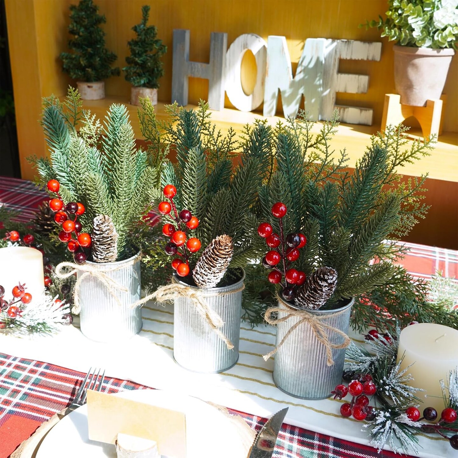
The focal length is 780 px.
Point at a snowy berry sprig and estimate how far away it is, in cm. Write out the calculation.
Position in the image: (282, 254)
Edge pixels: (274, 204), (290, 300)
Size in the image = √((290 - 274)² + (300 - 204)²) = 97 px
Physical size ≈ 11.8 cm
Distance = focal length × physical size / size in the image = 780 × 11.8 / 97 = 94.9 cm
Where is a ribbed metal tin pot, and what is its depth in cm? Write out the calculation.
Position in the image: (201, 335)
Edge pixels: (194, 371), (243, 271)
Size in the image = √((243 - 194)² + (371 - 271)²) = 111 px
Physical size ≈ 14.6 cm
Distance = focal length × physical size / size in the image = 780 × 14.6 / 111 = 102.6 cm
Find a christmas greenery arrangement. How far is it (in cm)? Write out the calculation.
Position in the image: (209, 195)
Edge pixels: (206, 104), (206, 287)
Size in the image = 287 - 104 = 183 px
Physical size ≈ 23.7 cm
Distance = focal length × physical size / size in the image = 780 × 23.7 / 183 = 101.0 cm
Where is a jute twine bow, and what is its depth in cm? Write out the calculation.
Position in the image: (196, 302)
Edge pixels: (159, 287), (232, 343)
Size in the image = √((232 - 159)² + (343 - 287)²) = 92 px
Physical size ≈ 11.6 cm
Distance = focal length × physical size / size in the image = 780 × 11.6 / 92 = 98.3 cm
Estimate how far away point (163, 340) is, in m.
1.115
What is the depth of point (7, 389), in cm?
100.9
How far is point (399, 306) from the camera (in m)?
1.149
